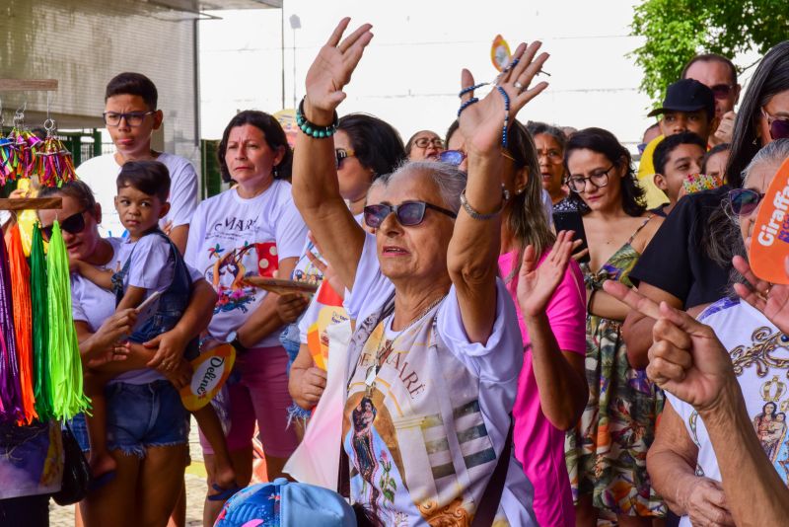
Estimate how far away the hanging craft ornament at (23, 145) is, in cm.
329.7
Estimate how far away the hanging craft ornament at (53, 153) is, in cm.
337.7
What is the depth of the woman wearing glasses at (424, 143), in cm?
595.3
